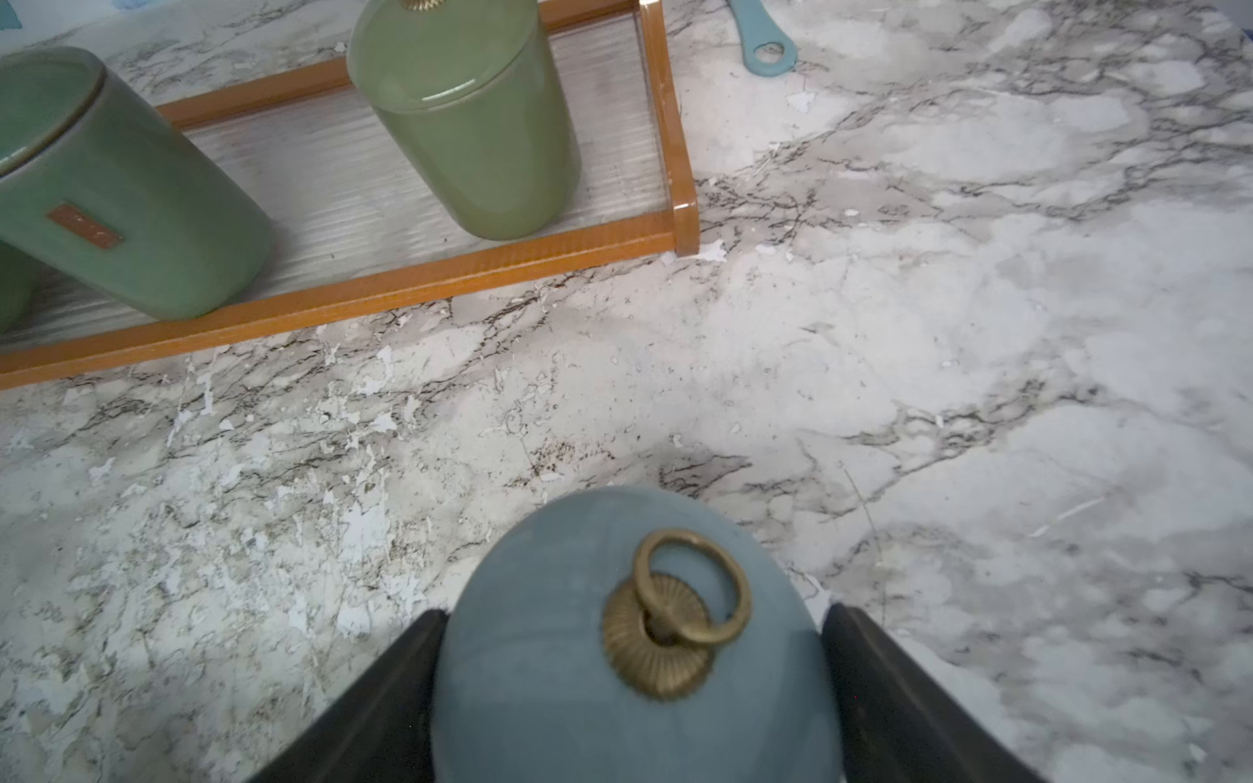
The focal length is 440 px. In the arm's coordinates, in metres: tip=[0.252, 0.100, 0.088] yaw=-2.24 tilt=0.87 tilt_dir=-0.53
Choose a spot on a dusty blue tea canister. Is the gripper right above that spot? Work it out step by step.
Dusty blue tea canister: pixel (563, 677)
Going straight down, the gripper lands at: (632, 638)
Error right in the image: about -0.008 m
Error up in the image: about -0.003 m
Image right, in the arm's axes = (cos(yaw), sin(yaw)) = (cos(-2.24), sin(-2.24)) = (-0.620, -0.784)
Image up, in the arm's axes = (-sin(yaw), cos(yaw)) = (0.784, -0.620)
Move = error right * image right + error up * image up = -0.008 * (-0.620, -0.784) + (-0.003) * (0.784, -0.620) = (0.003, 0.008) m
Goal = tip + move = (0.252, 0.100) + (0.003, 0.008) = (0.255, 0.108) m
Length of the move = sqrt(0.003^2 + 0.008^2) = 0.009 m
Lined up (within 0.02 m)? 0.009 < 0.02, so yes
